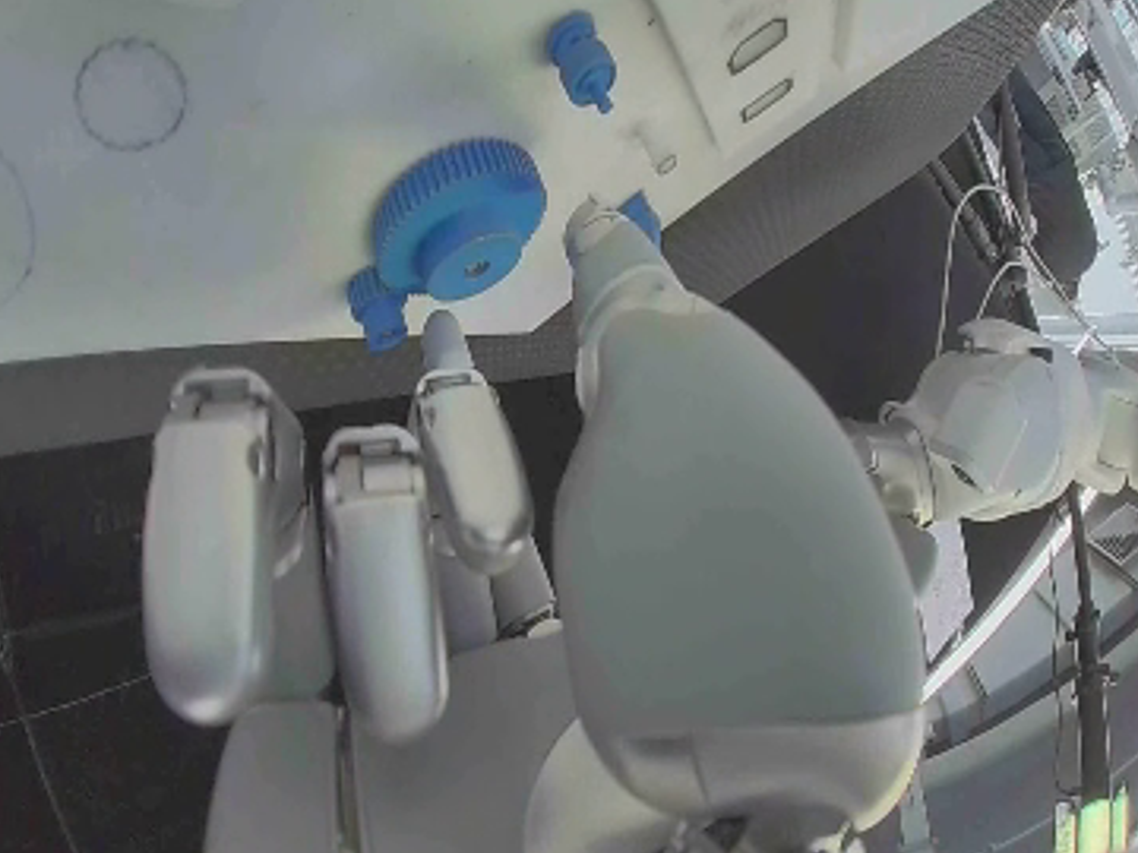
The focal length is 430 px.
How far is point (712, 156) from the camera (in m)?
0.198
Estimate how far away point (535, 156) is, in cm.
14.0
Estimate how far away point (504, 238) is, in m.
0.135
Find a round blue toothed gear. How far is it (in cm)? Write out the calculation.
Location: (450, 225)
Edges: (459, 143), (459, 298)
Size in pixels = 298 - 143 = 155 px
Physical size ≈ 4.6 cm
Depth = focal length * physical size / size in pixels = 430 * 4.6 / 155 = 12.8 cm
